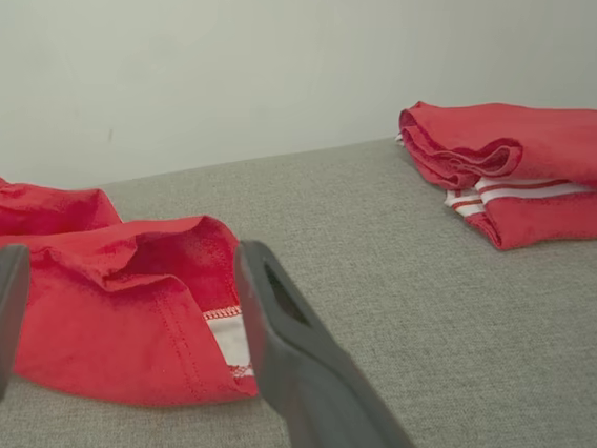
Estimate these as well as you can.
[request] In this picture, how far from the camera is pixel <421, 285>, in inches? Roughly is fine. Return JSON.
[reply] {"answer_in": 11}
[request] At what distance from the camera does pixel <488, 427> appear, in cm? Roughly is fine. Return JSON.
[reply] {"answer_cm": 22}
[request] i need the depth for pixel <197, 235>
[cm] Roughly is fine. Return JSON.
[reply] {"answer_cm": 27}
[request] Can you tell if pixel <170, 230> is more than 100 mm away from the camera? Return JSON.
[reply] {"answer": true}
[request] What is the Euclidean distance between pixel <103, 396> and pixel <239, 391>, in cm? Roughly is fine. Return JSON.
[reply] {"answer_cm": 6}
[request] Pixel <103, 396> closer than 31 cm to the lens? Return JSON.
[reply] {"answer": true}
